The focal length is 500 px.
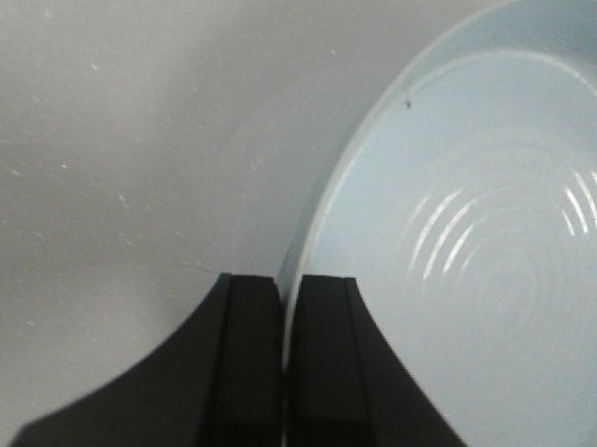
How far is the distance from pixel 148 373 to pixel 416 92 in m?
0.107

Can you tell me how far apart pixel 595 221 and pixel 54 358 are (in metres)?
0.183

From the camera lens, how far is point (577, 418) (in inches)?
7.61

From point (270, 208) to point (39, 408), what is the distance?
3.47 inches

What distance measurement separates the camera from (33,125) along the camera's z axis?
0.136 meters

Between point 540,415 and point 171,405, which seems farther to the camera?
point 540,415

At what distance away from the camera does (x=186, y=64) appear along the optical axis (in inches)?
5.87

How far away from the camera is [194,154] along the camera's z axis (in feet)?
0.500

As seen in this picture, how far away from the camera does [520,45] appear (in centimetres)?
15.6

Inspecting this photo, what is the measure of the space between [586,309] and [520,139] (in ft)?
0.233

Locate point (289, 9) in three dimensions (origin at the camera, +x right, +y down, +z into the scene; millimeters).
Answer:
(-3, -68, 158)

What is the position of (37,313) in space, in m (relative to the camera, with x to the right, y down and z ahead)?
(-0.073, 0.025, 0.141)

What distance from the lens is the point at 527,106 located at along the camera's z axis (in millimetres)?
163

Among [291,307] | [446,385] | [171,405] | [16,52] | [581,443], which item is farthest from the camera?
[581,443]

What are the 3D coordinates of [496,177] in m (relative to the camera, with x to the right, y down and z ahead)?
(0.063, -0.015, 0.163)

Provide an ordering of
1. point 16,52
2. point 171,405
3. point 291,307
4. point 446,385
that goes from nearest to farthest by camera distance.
point 171,405 → point 291,307 → point 16,52 → point 446,385

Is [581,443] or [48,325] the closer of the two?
[48,325]

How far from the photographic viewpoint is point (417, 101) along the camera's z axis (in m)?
0.146

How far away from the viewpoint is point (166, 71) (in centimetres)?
14.7

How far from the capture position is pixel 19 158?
135mm

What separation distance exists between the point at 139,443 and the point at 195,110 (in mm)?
109

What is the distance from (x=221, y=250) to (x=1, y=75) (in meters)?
0.078
